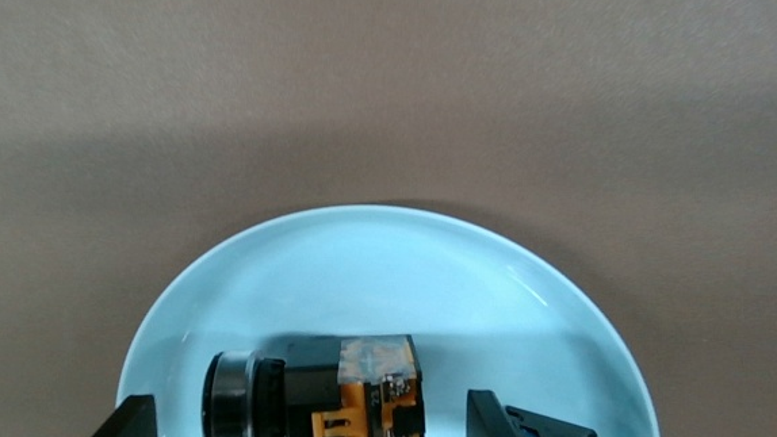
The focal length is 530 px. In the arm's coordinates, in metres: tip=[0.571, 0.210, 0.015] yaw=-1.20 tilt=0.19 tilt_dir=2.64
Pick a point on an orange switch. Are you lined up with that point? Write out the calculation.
Orange switch: pixel (316, 402)
Spot straight below the gripper: (315, 403)
Error right in the image ≈ 0.003 m
Error up in the image ≈ 0.007 m
Image right, in the arm's axes = (cos(yaw), sin(yaw)) = (cos(-1.20), sin(-1.20)) = (0.362, -0.932)
Image up, in the arm's axes = (-sin(yaw), cos(yaw)) = (0.932, 0.362)
Move = error right · image right + error up · image up = 0.003 · (0.362, -0.932) + 0.007 · (0.932, 0.362) = (0.008, 0.000) m
Goal = tip + move = (0.571, 0.210) + (0.008, 0.000) = (0.579, 0.210) m
Length of the move = √(0.008² + 0.000²) = 0.008 m
Lined up (within 0.02 m)? 0.008 < 0.02, so yes
